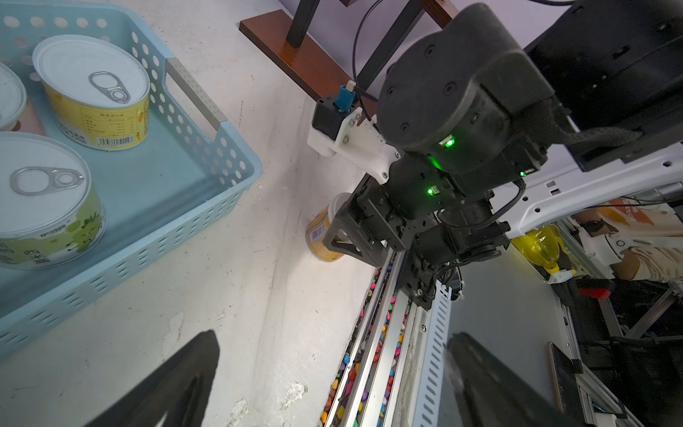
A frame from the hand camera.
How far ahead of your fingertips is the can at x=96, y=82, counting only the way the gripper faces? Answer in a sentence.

Along where the gripper points, the separation between its tips and the can at x=96, y=82 is 18 cm.

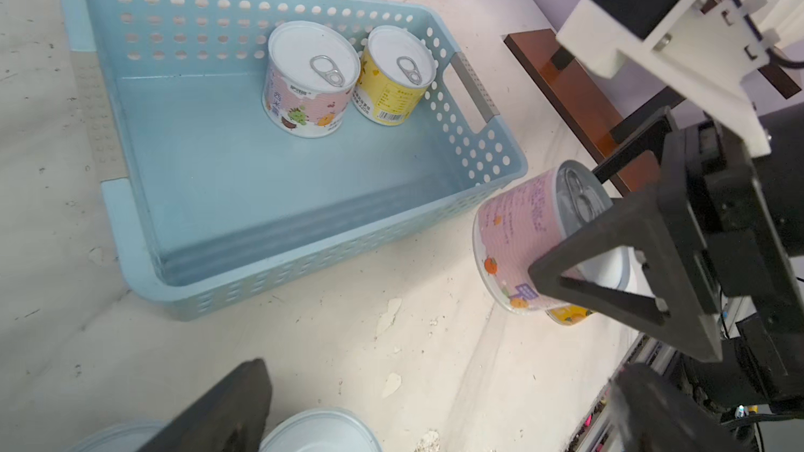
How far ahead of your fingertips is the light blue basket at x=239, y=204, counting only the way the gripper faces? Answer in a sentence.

Along where the gripper points, the separation between its tips and the light blue basket at x=239, y=204 is 18 cm.

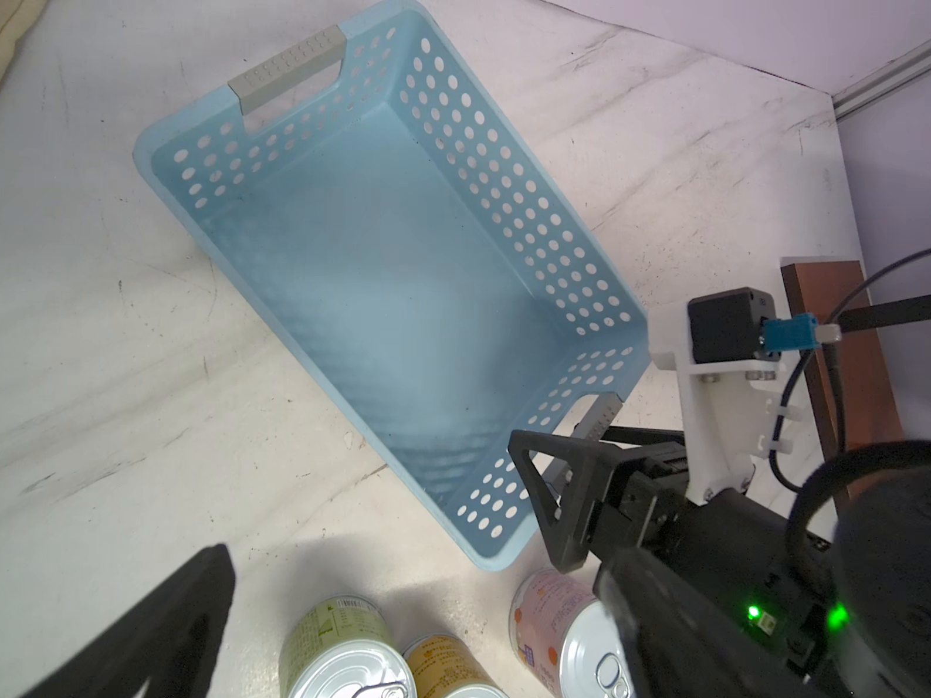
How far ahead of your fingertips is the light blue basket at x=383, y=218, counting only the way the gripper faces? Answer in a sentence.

Along where the gripper points, the separation between its tips and the light blue basket at x=383, y=218 is 27 cm.

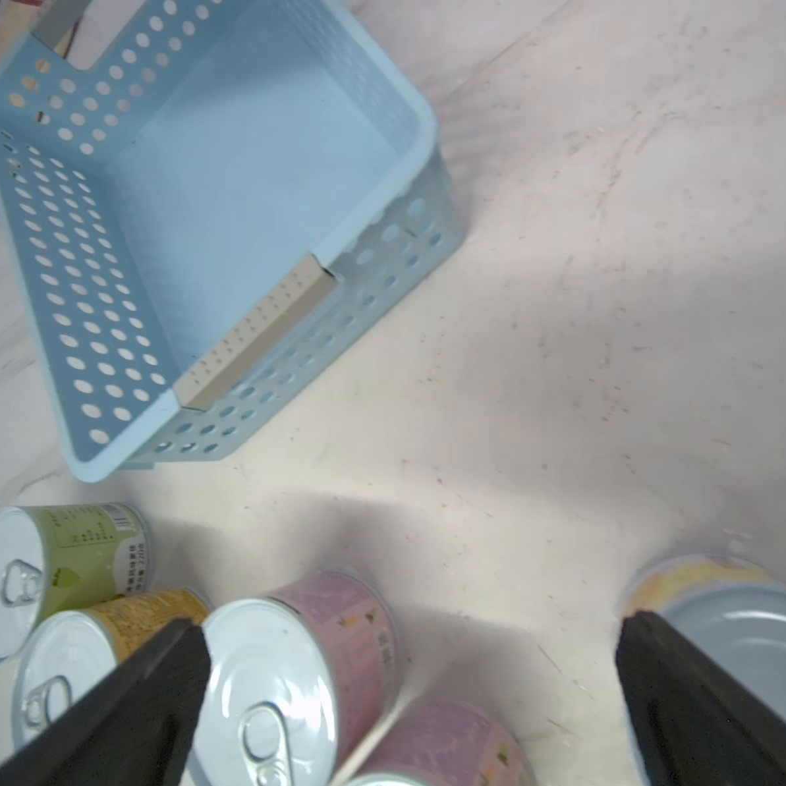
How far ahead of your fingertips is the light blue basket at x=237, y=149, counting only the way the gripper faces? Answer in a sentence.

Along where the gripper points, the separation between its tips and the light blue basket at x=237, y=149 is 29 cm.

